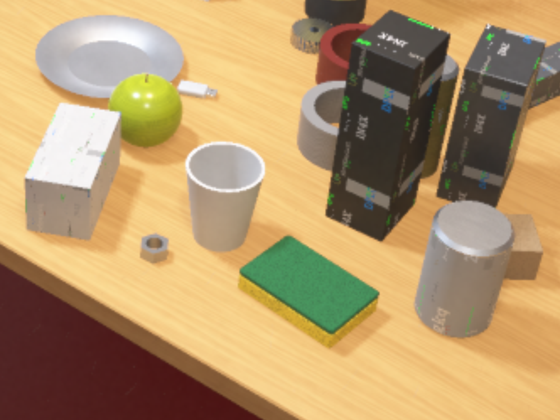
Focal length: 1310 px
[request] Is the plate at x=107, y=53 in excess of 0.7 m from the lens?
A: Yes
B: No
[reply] A: Yes
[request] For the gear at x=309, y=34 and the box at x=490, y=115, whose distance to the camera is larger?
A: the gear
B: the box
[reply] A: the gear
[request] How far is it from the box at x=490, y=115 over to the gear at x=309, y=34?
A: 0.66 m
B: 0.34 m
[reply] B: 0.34 m
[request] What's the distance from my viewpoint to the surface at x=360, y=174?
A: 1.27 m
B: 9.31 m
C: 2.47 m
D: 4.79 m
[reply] A: 1.27 m
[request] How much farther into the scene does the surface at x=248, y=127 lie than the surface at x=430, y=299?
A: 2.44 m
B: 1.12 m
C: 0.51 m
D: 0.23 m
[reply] D: 0.23 m
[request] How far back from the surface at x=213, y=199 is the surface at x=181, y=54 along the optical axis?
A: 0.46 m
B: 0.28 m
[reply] B: 0.28 m
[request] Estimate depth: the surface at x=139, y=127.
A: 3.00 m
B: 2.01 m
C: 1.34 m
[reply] C: 1.34 m
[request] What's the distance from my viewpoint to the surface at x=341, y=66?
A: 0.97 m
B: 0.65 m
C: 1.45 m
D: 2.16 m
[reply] C: 1.45 m
